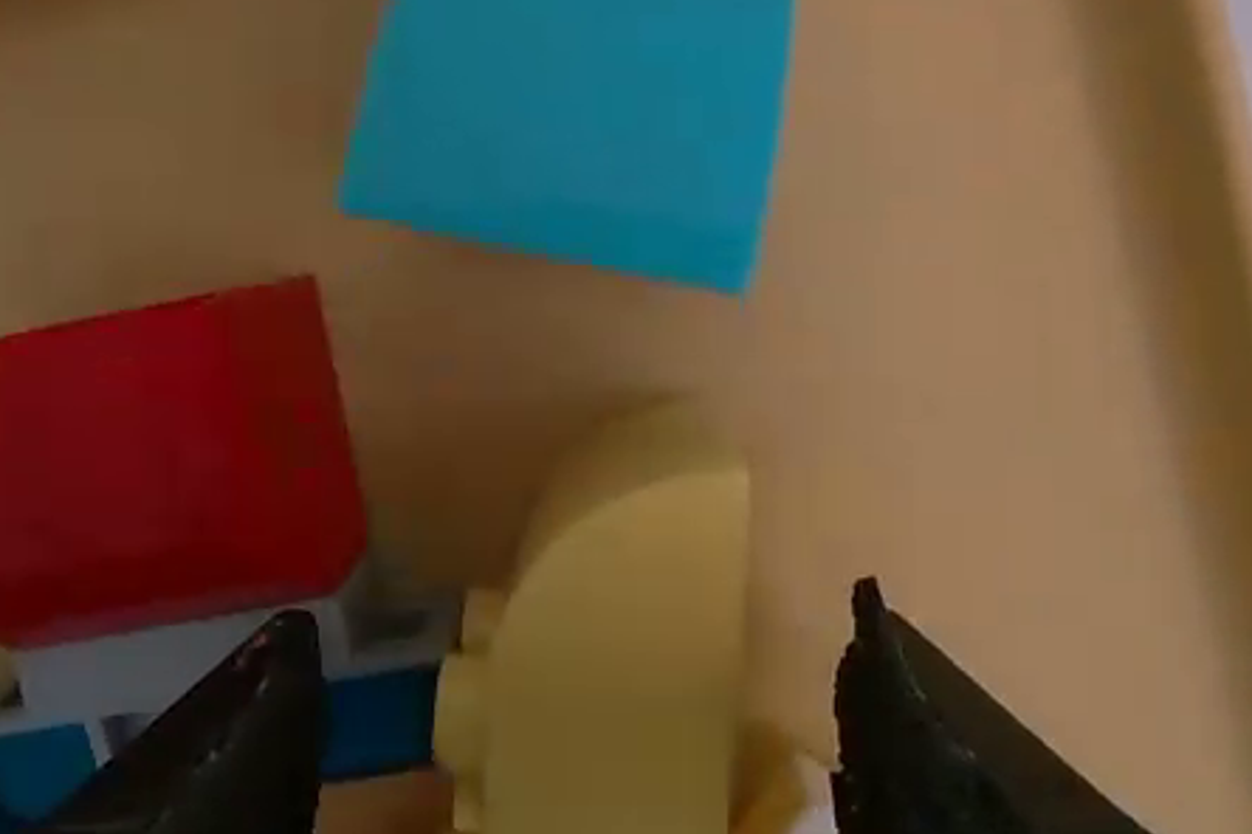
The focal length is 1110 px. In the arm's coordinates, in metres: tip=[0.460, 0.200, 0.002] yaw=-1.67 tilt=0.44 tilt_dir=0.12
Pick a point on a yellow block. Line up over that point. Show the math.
Yellow block: at (618, 745)
Spot straight below the gripper: (576, 674)
Gap right in the picture ≈ 0.004 m
Gap up in the picture ≈ -0.004 m
Picture right, in the arm's axes = (cos(yaw), sin(yaw)) = (cos(-1.67), sin(-1.67)) = (-0.099, -0.995)
Picture up, in the arm's axes = (-sin(yaw), cos(yaw)) = (0.995, -0.099)
Move = gap right · picture right + gap up · picture up = 0.004 · (-0.099, -0.995) + (-0.004) · (0.995, -0.099) = (-0.004, -0.004) m
Target = tip + move = (0.460, 0.200) + (-0.004, -0.004) = (0.456, 0.196) m
Length of the move = √((-0.004)² + (-0.004)²) = 0.006 m
Lined up before moving (within 0.02 m)? 0.006 < 0.02, so yes
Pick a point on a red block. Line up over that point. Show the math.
Red block: at (111, 449)
Spot straight below the gripper: (576, 674)
Gap right in the picture ≈ -0.038 m
Gap up in the picture ≈ 0.019 m
Picture right, in the arm's axes = (cos(yaw), sin(yaw)) = (cos(-1.67), sin(-1.67)) = (-0.099, -0.995)
Picture up, in the arm's axes = (-sin(yaw), cos(yaw)) = (0.995, -0.099)
Move = gap right · picture right + gap up · picture up = -0.038 · (-0.099, -0.995) + 0.019 · (0.995, -0.099) = (0.023, 0.036) m
Target = tip + move = (0.460, 0.200) + (0.023, 0.036) = (0.483, 0.236) m
Length of the move = √(0.023² + 0.036²) = 0.043 m
Lined up before moving (within 0.02 m)? 0.043 ≥ 0.02, so no
